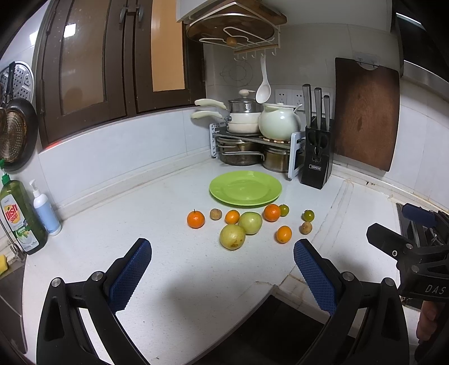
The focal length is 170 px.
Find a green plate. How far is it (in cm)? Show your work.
Position in the image: (236, 188)
Edges: (209, 188), (281, 188)
Span in the image = 281 - 209 = 72 px
True span ~ 21.7 cm
Depth = focal length * true span / span in the image = 170 * 21.7 / 72 = 51.2 cm
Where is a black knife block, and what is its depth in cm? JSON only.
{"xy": [320, 141], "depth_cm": 43.7}
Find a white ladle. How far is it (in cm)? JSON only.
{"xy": [264, 91], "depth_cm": 59.8}
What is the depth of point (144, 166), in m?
0.61
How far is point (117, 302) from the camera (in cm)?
5.9
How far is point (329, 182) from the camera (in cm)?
56.0
